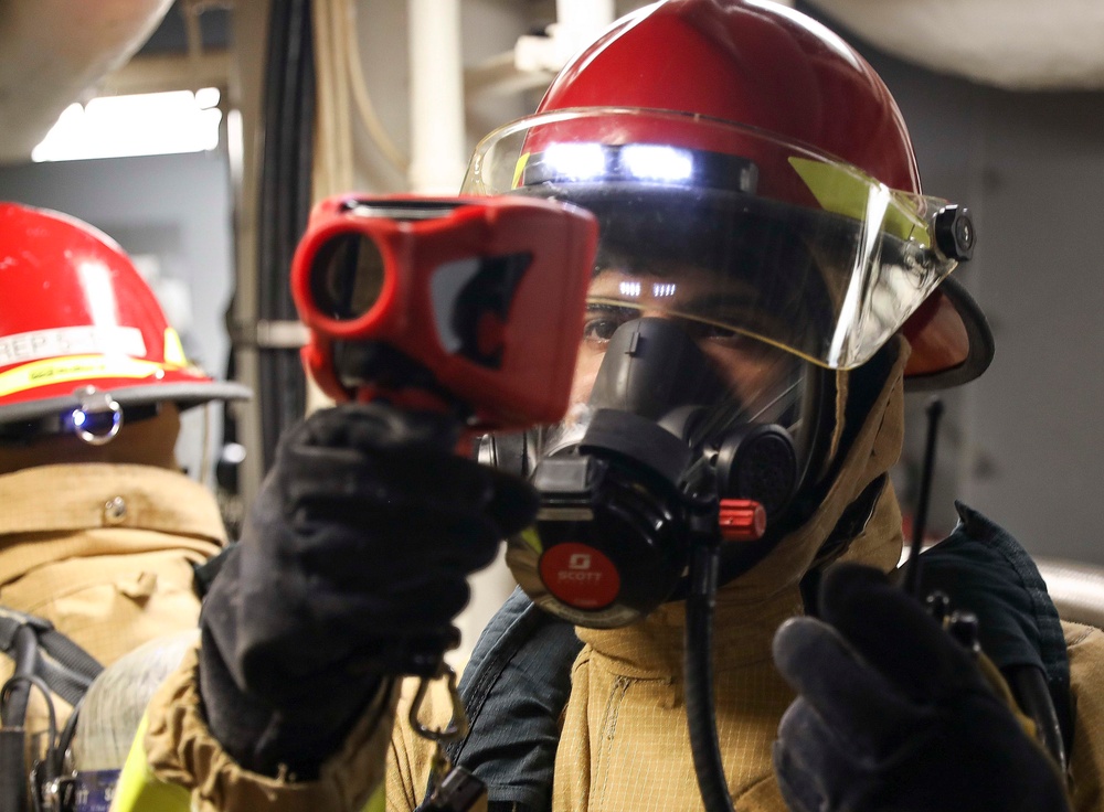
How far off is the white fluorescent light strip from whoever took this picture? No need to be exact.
Roughly 3.8 m.
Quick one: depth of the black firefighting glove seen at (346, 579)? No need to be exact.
Roughly 0.9 m.
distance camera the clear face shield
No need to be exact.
Roughly 1.2 m.
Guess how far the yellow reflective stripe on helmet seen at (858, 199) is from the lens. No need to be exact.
Roughly 1.2 m.
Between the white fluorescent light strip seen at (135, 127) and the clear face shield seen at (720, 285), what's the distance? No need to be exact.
Roughly 2.9 m.
